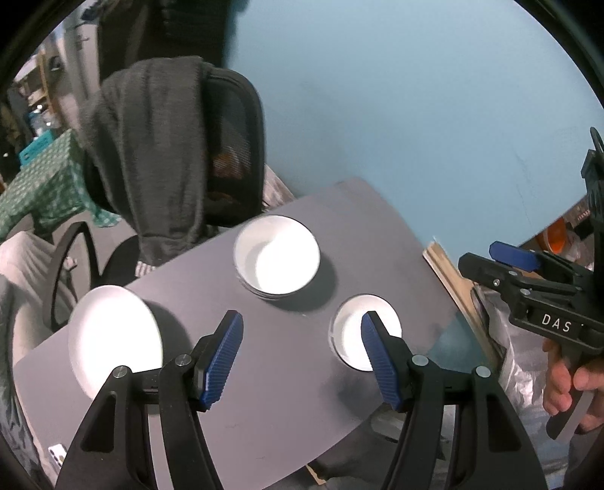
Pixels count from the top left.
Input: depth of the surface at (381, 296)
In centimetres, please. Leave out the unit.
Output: 39.3
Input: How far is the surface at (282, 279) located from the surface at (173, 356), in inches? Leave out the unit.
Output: 7.8
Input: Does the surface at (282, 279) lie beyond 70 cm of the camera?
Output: no
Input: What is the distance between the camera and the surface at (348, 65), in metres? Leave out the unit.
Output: 0.361
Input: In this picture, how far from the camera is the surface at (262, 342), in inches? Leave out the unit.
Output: 12.4
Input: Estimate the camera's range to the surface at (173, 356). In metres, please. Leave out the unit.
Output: 0.268
